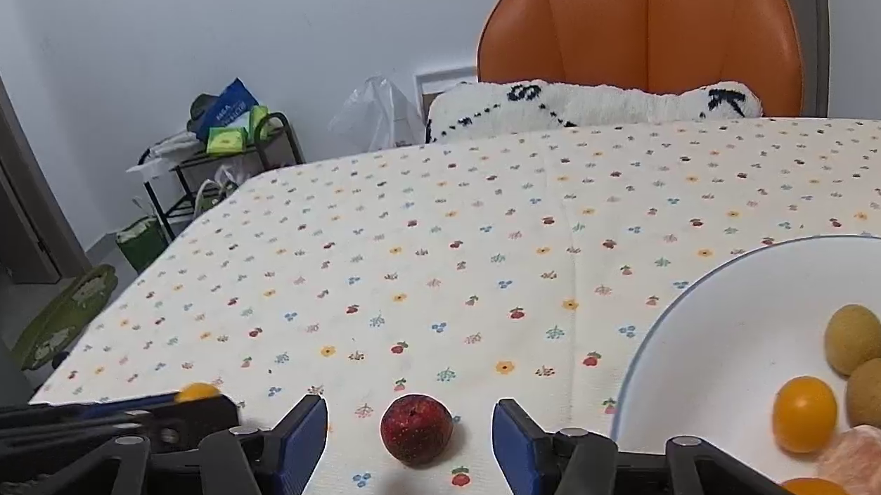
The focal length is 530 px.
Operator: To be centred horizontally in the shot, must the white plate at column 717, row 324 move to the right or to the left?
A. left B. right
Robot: A
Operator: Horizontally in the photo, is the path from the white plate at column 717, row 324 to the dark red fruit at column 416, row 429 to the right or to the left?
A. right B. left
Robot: B
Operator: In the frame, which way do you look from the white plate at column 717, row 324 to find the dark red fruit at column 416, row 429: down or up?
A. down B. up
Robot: A
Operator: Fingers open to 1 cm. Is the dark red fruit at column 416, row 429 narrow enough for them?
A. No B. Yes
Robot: A
